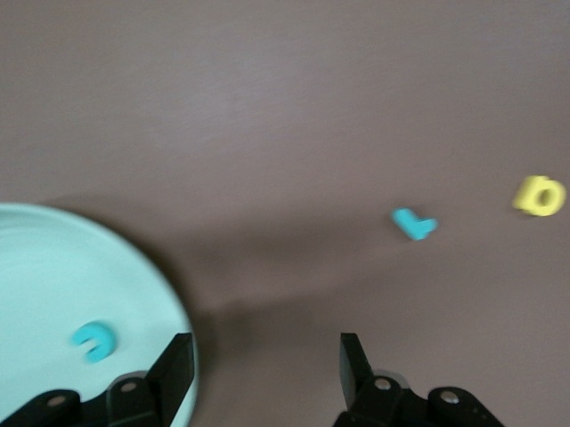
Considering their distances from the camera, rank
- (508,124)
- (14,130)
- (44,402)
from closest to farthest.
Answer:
(44,402) < (14,130) < (508,124)

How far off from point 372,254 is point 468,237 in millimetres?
67

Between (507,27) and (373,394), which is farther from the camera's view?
(507,27)

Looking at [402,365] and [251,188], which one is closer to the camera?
[251,188]

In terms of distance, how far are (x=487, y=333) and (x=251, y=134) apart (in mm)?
215

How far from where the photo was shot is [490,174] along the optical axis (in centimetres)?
22.8

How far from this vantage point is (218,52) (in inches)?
8.10

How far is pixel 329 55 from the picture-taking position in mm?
210

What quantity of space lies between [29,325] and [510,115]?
0.336m

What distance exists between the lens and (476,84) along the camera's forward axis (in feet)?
0.719

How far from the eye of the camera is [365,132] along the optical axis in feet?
0.717

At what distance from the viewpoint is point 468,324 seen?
0.797ft

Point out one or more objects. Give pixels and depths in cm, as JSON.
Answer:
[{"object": "green plate", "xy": [53, 284], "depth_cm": 21.3}]

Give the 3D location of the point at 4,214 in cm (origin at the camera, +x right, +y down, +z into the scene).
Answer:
(-15.9, -0.1, 19.3)

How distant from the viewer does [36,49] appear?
7.82 inches

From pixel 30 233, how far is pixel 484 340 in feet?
1.010

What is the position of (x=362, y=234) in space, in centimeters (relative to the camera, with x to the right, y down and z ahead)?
(5.0, 1.1, 22.8)

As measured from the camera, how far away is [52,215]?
0.623 ft
